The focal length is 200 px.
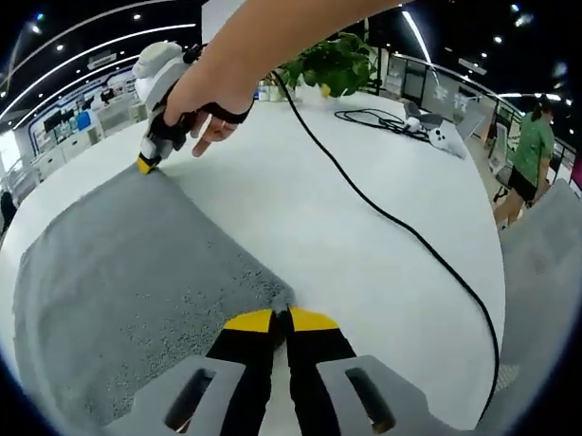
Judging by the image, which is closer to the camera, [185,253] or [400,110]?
[185,253]

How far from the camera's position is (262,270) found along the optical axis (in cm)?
13.7

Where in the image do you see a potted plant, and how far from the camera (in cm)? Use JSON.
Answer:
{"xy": [329, 63], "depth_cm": 47.1}

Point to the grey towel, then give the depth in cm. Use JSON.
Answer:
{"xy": [125, 291], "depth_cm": 11.0}

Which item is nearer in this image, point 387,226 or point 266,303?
point 266,303

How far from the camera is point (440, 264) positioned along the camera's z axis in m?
0.152

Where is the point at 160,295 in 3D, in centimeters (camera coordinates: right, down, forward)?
(-9.3, 5.5, 11.4)

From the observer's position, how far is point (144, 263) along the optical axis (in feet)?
0.432

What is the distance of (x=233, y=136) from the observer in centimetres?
36.4

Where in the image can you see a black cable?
[391,218]

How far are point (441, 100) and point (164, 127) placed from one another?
6.757m

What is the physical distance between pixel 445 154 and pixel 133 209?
663 millimetres

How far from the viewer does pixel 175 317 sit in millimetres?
104

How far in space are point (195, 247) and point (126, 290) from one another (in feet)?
0.238

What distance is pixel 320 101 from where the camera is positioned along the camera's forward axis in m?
0.601

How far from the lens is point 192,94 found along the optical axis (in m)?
0.140

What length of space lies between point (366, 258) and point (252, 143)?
274mm

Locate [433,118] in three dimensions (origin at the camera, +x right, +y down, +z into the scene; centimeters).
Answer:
(50.0, -34.7, 50.8)

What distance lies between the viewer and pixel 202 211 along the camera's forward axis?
0.630 ft

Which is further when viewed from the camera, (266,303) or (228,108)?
(228,108)
